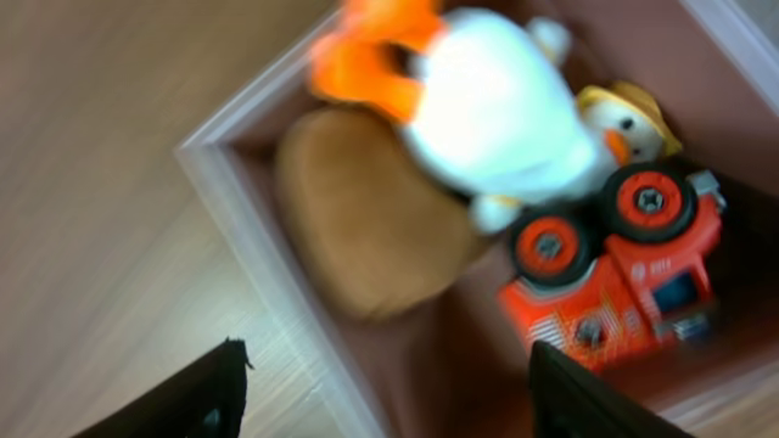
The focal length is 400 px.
(1) Left or right: which lateral move takes the gripper away from the red toy truck near x=610, y=296?
Solution: Left.
(2) To align with the stationary gripper, must the orange-and-white plush near x=482, y=107 move right?
Solution: No.
(3) In the direction the gripper is pointing, would moving 60 millimeters leave the fingertips short of the orange-and-white plush near x=482, y=107?
Solution: Yes.
